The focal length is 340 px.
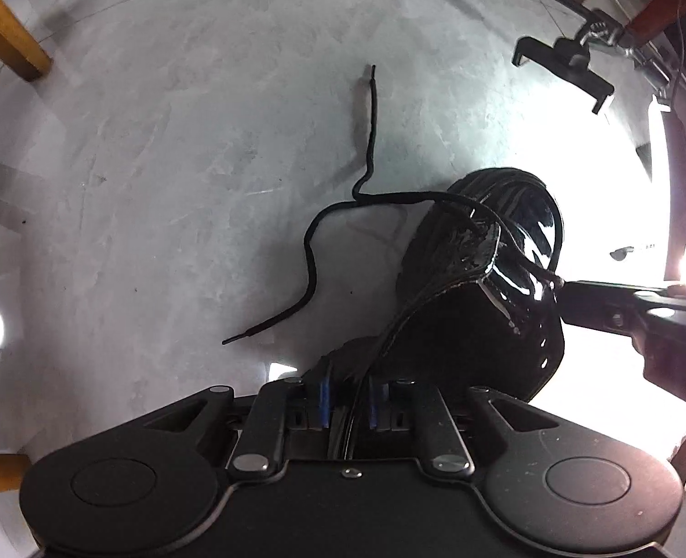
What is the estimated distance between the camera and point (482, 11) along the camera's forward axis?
12.04 inches

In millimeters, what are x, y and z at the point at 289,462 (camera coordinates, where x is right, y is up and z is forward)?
(-11, -37, 62)

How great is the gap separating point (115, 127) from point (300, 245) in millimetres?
212

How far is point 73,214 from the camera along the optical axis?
227 millimetres

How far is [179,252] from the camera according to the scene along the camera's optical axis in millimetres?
236

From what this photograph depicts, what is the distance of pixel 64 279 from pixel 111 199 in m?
0.080

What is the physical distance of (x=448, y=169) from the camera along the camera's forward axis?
10.56 inches

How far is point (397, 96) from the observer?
0.891 ft

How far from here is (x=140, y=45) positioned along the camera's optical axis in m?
0.251

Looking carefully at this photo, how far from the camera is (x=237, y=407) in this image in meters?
0.089

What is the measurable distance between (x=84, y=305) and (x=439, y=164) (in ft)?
1.044

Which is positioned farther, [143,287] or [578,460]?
[143,287]

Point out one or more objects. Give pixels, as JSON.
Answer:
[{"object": "loose black lace", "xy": [311, 257]}, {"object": "glossy black shoe", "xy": [488, 273]}]

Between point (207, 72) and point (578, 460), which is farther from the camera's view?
point (207, 72)

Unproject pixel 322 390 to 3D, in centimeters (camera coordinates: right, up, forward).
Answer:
(-0.6, -3.5, 10.5)

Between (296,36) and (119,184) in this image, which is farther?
(296,36)

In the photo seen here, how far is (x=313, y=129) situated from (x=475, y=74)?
0.184 meters

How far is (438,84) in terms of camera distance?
279 millimetres
